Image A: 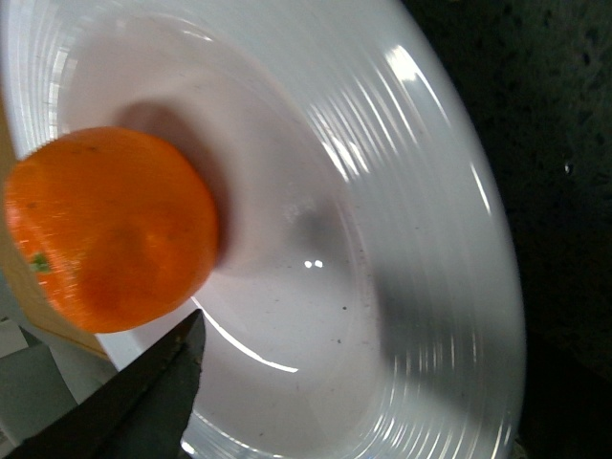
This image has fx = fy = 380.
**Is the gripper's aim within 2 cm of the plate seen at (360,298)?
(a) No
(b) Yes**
(b)

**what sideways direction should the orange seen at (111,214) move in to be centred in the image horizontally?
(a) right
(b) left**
(a)

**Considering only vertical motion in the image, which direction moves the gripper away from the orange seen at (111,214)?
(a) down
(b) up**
(a)

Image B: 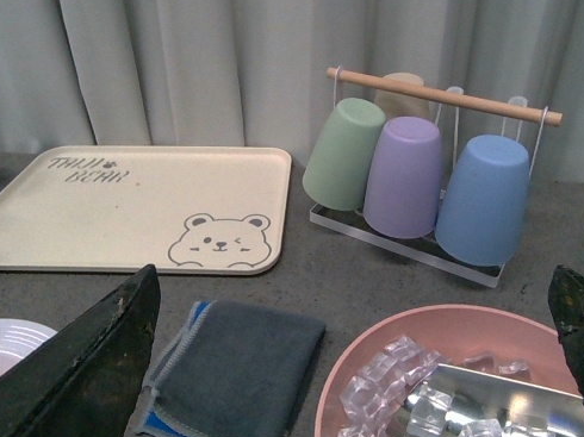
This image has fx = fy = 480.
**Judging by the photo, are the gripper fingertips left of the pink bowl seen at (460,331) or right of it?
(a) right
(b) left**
(b)

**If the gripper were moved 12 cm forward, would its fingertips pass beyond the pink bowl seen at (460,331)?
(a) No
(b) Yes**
(a)

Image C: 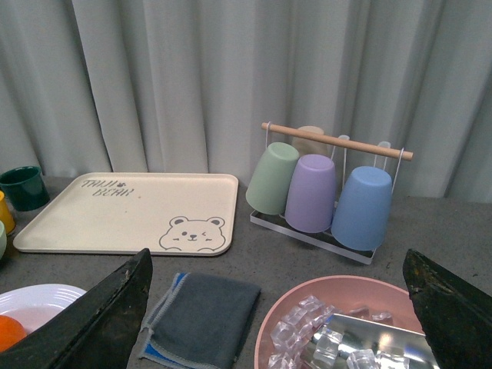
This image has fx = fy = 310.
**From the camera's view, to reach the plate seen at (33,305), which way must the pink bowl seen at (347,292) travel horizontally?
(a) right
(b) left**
(b)

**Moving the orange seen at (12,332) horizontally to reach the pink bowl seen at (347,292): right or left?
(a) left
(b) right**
(b)

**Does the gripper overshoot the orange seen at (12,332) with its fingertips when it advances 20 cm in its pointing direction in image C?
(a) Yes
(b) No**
(a)

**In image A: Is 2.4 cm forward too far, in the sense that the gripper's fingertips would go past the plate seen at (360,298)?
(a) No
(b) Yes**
(b)

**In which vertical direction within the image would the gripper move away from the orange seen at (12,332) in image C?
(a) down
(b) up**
(b)

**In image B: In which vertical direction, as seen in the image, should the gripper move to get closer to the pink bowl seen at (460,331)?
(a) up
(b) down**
(b)

